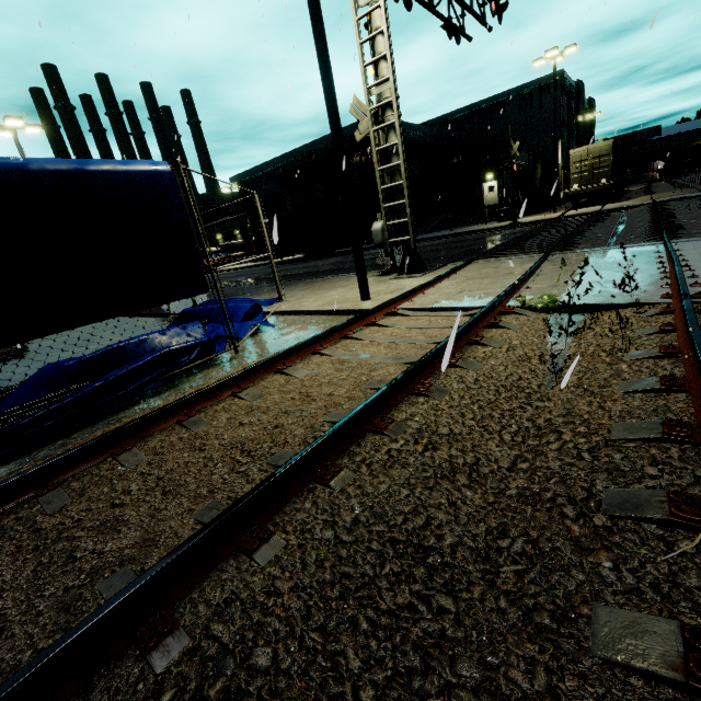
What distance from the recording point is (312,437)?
3.01 m

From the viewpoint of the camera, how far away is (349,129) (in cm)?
3206

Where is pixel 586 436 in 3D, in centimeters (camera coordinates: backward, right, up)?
(-247, 166, -61)

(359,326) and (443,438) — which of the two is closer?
(443,438)

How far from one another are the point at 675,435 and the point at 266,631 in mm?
2537

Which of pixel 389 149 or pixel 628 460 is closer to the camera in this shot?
pixel 628 460

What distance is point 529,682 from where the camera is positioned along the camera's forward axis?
127 centimetres

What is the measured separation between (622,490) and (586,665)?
0.98 m

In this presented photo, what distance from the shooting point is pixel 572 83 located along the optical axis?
49594 mm

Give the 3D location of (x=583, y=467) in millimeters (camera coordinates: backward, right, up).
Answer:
(-2195, 1458, -731)

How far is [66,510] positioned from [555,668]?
3214mm

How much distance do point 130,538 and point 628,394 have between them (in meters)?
3.77

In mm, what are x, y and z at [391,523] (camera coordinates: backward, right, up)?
(-2039, 239, -1004)

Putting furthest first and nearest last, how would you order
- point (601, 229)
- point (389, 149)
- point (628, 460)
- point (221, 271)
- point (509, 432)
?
point (221, 271) > point (601, 229) > point (389, 149) > point (509, 432) > point (628, 460)

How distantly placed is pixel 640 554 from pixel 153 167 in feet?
21.1

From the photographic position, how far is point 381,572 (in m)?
1.78

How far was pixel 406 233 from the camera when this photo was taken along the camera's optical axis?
10039 mm

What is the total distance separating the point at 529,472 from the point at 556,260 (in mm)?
7966

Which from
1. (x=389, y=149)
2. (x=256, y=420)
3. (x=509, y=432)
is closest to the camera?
(x=509, y=432)

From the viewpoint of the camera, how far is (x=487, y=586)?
165 centimetres

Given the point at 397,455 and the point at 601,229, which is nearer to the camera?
the point at 397,455

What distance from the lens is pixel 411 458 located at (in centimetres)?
253

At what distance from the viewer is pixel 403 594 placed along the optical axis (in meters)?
1.67
